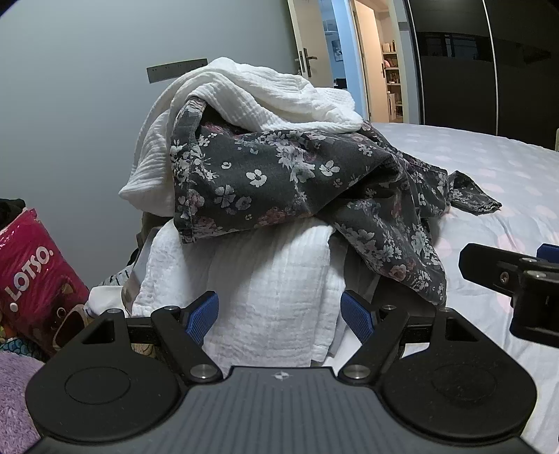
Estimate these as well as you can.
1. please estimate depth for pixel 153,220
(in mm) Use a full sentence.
Relative to the camera, pixel 153,220 sits at a depth of 308 mm.
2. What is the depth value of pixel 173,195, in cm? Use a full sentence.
The distance from the camera to pixel 173,195 is 29.3 cm.
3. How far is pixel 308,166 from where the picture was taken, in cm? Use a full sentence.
Along the camera's viewing axis, pixel 308,166 is 22.6 cm out.
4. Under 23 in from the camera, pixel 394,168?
Yep.
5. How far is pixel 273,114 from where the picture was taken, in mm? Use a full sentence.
The depth of pixel 273,114 is 281 mm.
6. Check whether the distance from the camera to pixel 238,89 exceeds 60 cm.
Nope.
